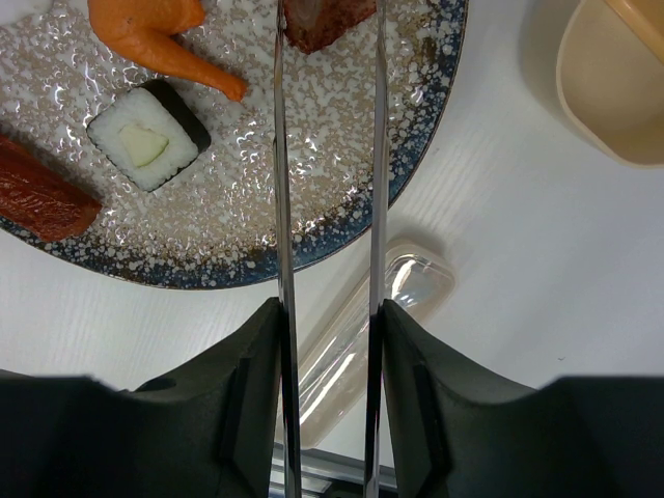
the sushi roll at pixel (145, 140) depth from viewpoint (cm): 19
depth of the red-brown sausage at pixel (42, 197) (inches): 8
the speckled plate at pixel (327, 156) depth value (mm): 219
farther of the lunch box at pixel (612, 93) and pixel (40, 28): lunch box at pixel (612, 93)
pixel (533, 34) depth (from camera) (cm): 19
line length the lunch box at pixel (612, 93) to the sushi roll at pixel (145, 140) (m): 0.24
